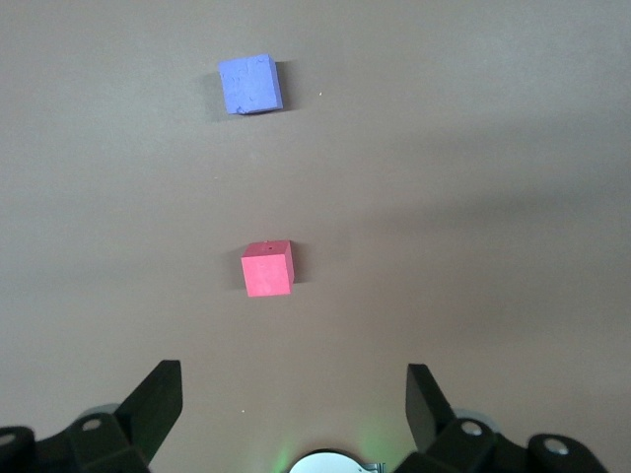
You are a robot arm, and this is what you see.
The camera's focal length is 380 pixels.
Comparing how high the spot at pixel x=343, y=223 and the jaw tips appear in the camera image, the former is higher.
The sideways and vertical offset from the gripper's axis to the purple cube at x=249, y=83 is 7.0 cm left and 22.1 cm up.
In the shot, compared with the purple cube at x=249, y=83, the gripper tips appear lower.
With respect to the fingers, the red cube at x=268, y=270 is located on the left.
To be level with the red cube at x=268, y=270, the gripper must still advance 35.4 cm.
